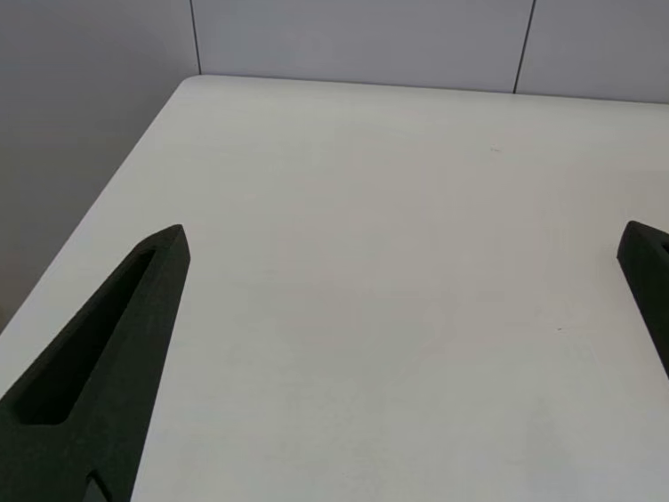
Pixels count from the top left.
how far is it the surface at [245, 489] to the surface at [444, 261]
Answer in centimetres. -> 23.4
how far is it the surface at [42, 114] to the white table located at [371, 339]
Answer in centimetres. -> 61.7
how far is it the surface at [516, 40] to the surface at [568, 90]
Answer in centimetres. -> 9.8
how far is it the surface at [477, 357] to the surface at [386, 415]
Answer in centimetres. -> 7.9
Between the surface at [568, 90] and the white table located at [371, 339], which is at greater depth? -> surface at [568, 90]
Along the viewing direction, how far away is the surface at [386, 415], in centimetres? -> 34.0
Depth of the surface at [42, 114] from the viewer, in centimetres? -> 78.2
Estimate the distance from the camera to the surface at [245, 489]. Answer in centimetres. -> 30.2
